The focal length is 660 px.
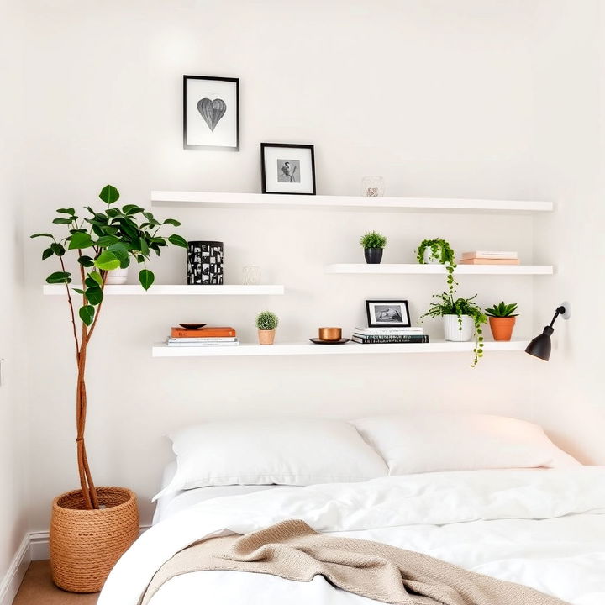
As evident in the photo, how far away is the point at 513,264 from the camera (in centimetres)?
311

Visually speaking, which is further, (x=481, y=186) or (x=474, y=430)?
(x=481, y=186)

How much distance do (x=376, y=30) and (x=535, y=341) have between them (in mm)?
1661

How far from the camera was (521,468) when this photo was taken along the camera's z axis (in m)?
2.68

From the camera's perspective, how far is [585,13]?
290 cm

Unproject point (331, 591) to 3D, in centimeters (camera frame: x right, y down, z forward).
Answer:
(7, 66, 152)

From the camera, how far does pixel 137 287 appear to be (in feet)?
9.05

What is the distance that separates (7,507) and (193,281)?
1172 mm

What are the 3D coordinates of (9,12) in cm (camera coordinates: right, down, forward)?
(-117, -116, 264)

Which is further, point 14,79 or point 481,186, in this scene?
point 481,186

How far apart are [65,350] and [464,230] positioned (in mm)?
1987

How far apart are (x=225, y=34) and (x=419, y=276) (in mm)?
1466

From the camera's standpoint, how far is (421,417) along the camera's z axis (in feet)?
9.52

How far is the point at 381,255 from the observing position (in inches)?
120

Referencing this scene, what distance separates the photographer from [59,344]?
9.68 feet

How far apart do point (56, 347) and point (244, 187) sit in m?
1.12

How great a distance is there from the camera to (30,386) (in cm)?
294

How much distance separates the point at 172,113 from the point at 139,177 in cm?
33

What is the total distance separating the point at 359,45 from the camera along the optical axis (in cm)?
319

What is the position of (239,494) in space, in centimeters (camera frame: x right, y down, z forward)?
(-22, 68, 234)
